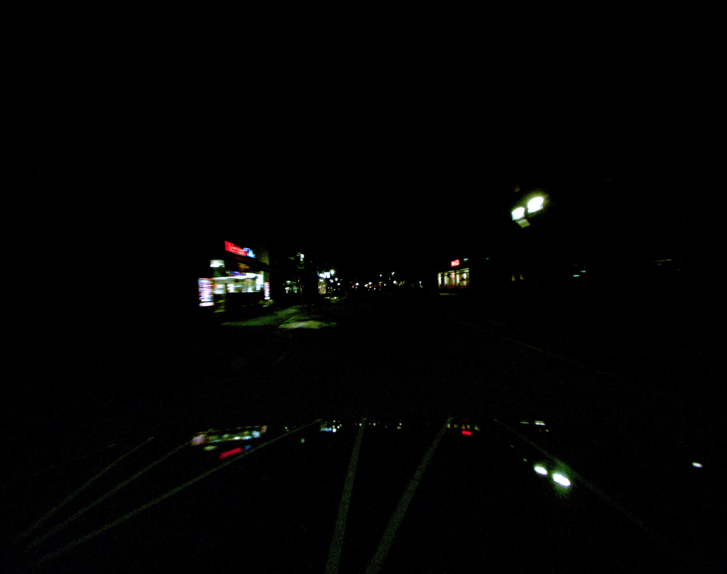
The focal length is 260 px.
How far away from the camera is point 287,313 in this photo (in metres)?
17.5

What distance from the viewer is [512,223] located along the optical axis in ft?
74.7

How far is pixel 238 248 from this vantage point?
1459 centimetres

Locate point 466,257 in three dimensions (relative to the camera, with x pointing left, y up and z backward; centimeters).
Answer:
(-599, 192, -1499)

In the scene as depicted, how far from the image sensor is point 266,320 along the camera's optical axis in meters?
13.9

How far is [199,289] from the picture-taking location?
437 inches

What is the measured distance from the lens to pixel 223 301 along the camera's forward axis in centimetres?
1306

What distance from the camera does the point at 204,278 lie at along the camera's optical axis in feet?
37.6

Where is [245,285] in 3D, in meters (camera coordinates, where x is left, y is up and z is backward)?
(8.65, 0.30, -18.51)

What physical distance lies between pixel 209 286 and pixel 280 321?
361cm

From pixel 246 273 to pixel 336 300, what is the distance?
10.4 meters

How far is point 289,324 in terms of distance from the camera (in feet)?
39.1

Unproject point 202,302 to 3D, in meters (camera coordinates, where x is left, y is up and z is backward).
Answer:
(7.09, -0.56, -11.12)

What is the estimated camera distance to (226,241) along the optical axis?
43.9ft
